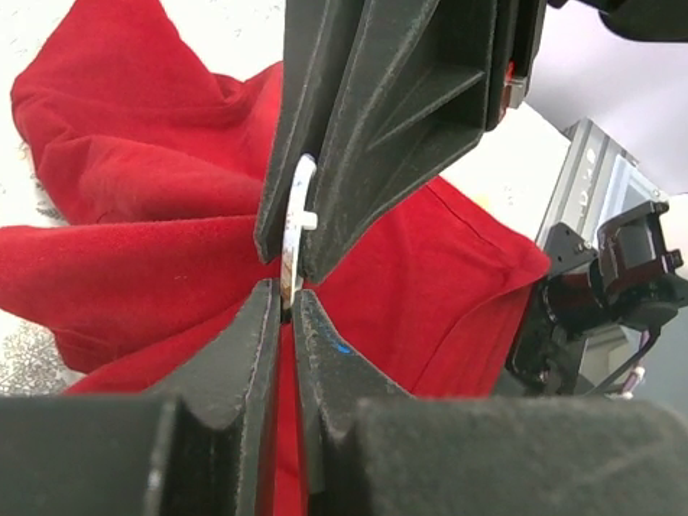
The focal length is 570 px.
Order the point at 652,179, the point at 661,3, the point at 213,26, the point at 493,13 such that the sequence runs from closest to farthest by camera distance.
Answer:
the point at 493,13
the point at 661,3
the point at 213,26
the point at 652,179

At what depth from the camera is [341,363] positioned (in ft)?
0.307

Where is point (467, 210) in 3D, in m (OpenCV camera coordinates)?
(0.121, -0.048, 0.573)

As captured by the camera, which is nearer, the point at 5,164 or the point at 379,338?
the point at 5,164

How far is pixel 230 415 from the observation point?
6.9cm

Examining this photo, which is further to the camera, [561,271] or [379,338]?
[561,271]

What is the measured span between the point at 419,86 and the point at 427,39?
1.3cm

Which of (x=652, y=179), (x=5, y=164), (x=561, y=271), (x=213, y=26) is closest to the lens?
(x=5, y=164)

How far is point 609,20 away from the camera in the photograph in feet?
0.764

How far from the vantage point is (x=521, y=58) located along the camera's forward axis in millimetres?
178

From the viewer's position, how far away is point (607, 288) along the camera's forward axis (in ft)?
1.638

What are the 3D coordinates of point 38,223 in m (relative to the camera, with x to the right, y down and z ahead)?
(-0.211, -0.024, 0.371)

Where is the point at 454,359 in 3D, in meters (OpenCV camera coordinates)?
(0.092, 0.085, 0.492)

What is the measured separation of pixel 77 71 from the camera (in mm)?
424

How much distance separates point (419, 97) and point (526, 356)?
0.417m

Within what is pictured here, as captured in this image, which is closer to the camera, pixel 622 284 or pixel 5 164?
pixel 5 164

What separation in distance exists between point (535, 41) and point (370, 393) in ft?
0.457

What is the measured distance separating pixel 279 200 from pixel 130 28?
15.60 inches

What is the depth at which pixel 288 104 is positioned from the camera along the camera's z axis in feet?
0.489

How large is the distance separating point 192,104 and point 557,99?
492mm

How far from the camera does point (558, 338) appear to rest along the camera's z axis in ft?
1.823

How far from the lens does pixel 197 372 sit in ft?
0.287

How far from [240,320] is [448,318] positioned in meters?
0.411
